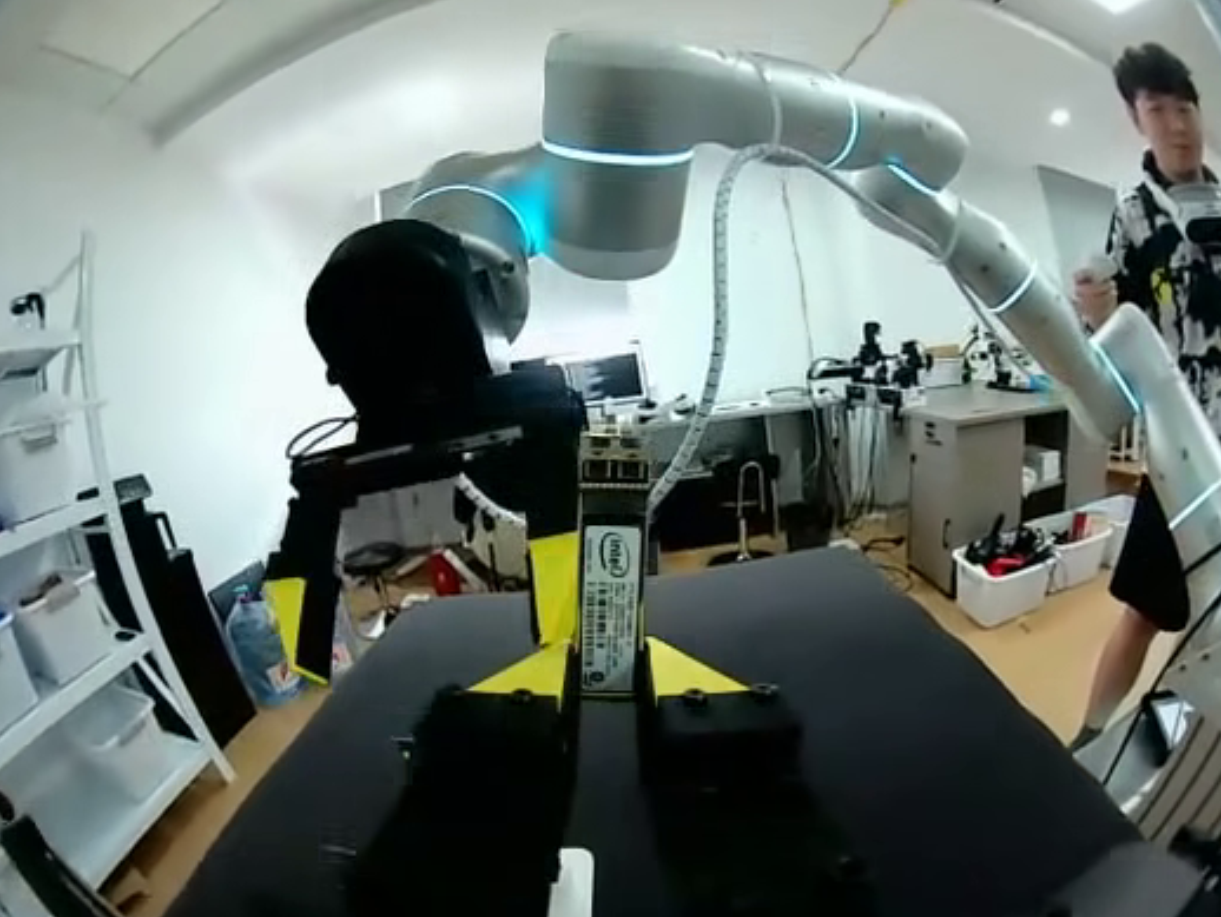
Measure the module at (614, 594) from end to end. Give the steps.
True size ≈ 5.8 cm
Edge pixels: (614, 434), (614, 691)
Apparent size = 691 - 434 = 257 px
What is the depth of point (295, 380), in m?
2.419
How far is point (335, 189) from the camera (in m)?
2.668
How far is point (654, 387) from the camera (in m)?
2.922
